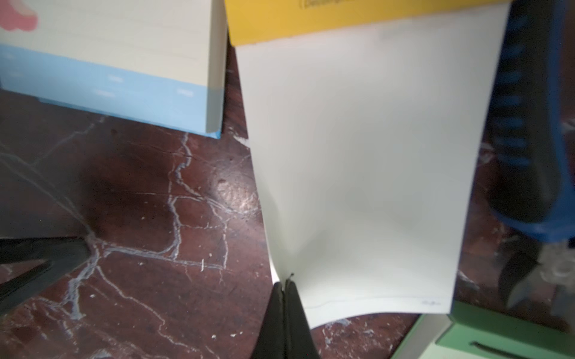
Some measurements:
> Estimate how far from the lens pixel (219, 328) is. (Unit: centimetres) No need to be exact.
~14 centimetres.
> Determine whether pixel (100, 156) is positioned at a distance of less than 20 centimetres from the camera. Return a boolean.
True
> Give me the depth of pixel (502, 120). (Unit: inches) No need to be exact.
~3 inches.
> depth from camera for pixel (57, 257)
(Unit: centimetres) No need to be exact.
~11 centimetres.
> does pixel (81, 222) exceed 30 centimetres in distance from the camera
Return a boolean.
False
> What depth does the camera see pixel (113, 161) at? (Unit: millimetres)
~109 millimetres.
